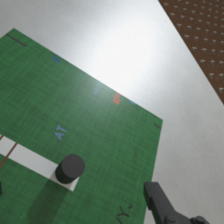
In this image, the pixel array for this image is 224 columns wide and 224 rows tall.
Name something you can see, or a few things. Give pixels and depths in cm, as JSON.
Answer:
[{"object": "cap", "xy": [69, 168], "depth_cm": 16.3}]

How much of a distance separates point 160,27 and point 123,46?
0.136 meters

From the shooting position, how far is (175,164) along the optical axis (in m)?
0.250

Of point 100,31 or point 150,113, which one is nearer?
point 150,113

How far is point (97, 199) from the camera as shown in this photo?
185 mm

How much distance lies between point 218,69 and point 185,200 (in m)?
2.639

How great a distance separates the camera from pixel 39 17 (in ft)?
0.888

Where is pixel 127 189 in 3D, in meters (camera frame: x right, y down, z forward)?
(0.015, 0.077, 0.203)

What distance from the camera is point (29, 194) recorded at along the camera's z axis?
0.531 ft

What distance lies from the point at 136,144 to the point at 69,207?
10.1 centimetres

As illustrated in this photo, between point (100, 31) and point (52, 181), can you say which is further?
point (100, 31)

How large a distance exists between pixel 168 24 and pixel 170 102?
0.716 ft

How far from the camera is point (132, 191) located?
0.673 feet

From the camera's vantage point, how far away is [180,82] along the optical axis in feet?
1.128

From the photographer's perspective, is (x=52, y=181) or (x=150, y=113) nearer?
(x=52, y=181)

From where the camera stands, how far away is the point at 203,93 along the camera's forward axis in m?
0.361

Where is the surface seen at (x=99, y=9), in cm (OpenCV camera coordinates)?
(-2.1, -17.2, 34.5)

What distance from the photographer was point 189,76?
0.368 metres
